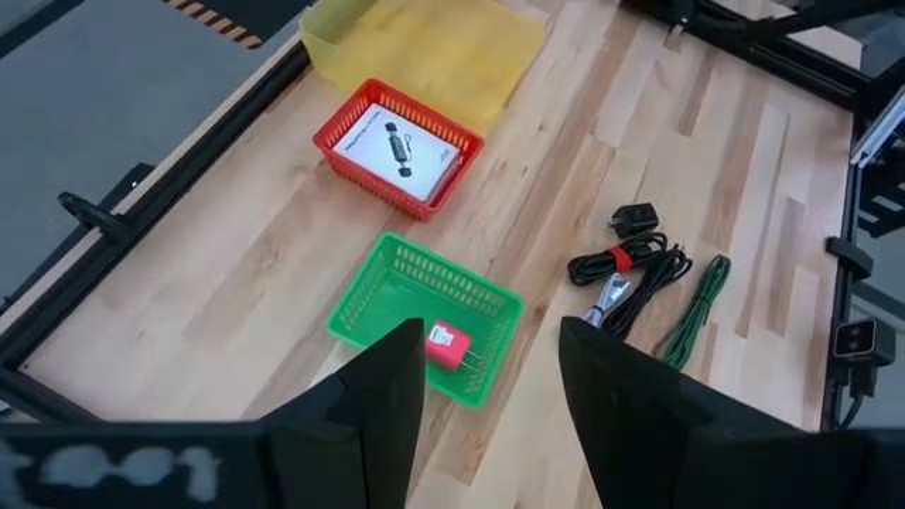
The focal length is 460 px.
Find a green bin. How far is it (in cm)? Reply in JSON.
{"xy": [410, 284], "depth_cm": 48.3}
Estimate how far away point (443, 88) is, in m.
0.604
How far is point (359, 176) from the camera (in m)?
0.491
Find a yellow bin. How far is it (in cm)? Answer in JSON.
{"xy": [447, 48], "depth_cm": 63.4}
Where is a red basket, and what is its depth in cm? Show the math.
Pixel: (375, 92)
Endpoints: (337, 113), (457, 183)
Span in pixels = √((457 - 337)² + (183 - 113)²) = 139 px
Physical span ≈ 15.0 cm
Distance from the camera = focal length · physical span / span in pixels = 460 · 15.0 / 139 = 49.6 cm
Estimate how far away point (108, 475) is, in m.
0.035
